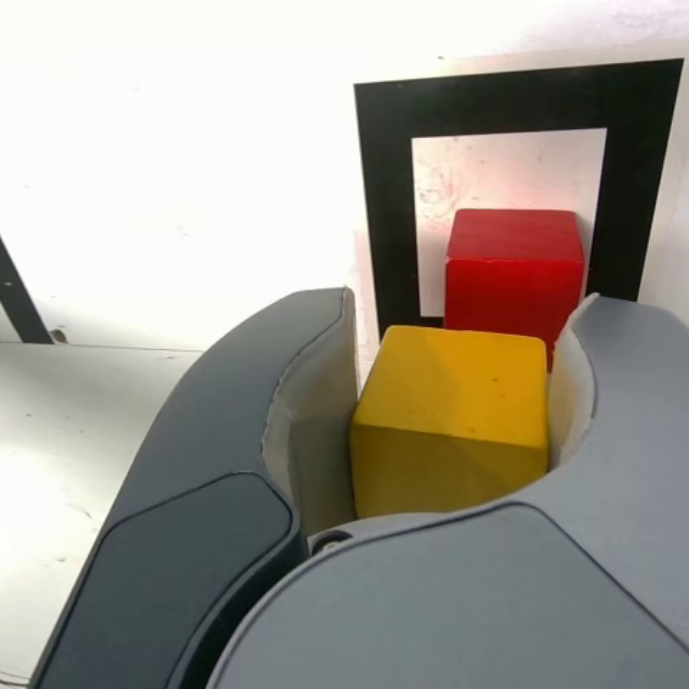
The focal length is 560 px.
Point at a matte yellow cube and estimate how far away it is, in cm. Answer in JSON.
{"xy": [448, 424], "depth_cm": 10.7}
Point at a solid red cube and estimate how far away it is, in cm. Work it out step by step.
Location: (516, 261)
Opposite edges: (445, 286), (580, 290)
Size in the image = √((580 − 445)² + (290 − 286)²) = 135 px
True size ≈ 3.8 cm
Depth = focal length × true size / size in the image = 560 × 3.8 / 135 = 15.8 cm
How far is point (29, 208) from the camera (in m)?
0.239
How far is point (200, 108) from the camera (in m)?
0.198
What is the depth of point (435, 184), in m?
0.195
